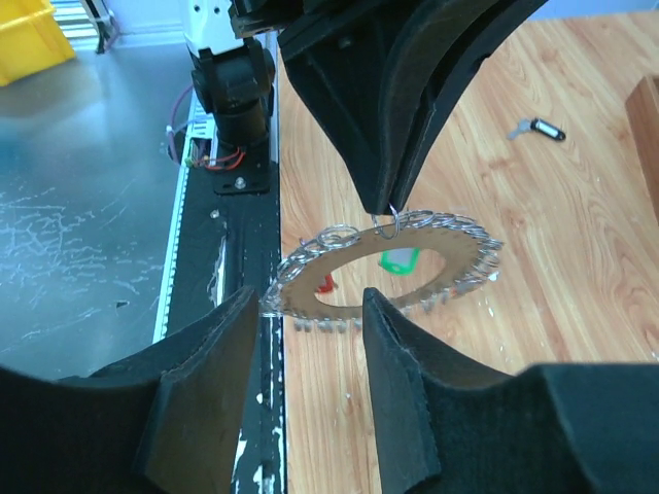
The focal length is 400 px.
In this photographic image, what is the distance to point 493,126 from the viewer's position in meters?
0.55

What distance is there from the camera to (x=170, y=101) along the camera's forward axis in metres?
0.60

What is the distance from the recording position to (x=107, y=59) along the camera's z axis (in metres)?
0.67

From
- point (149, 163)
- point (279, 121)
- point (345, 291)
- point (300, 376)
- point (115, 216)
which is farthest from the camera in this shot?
point (279, 121)

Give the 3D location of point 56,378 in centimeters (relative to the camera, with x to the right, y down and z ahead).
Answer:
(-26.1, 12.9, 38.3)

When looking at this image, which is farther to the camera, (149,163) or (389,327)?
(149,163)

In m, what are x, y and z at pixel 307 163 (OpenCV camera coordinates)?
(-0.025, -0.107, 0.526)

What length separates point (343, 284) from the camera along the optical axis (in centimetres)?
42.9

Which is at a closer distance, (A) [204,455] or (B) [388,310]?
(A) [204,455]

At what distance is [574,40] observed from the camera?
653mm

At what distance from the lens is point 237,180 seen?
1.648ft

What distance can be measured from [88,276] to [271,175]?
0.795ft

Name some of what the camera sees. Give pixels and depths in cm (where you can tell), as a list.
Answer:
- dark tag [538,129]: 54.0 cm
- green tag [396,260]
- red tag [325,282]
- keyring [432,283]

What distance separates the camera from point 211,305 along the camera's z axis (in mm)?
418

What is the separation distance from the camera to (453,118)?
56.2cm

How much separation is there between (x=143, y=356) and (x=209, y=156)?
491mm

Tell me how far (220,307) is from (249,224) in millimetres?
363

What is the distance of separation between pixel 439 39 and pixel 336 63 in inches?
2.15
